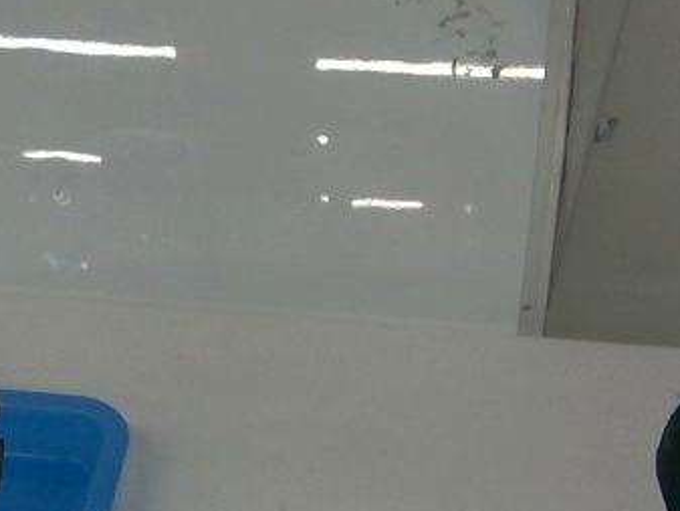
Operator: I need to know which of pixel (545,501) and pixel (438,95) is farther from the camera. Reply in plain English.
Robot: The farther one is pixel (438,95).
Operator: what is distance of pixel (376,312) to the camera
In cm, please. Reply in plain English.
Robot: Approximately 63.0 centimeters.
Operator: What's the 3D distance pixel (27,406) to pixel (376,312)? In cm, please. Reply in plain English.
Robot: Looks like 27.7 centimeters.
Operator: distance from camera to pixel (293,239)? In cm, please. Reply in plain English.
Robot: The camera is 61.8 centimeters from pixel (293,239).
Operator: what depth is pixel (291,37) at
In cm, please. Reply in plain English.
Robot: It's about 59.7 centimeters away.
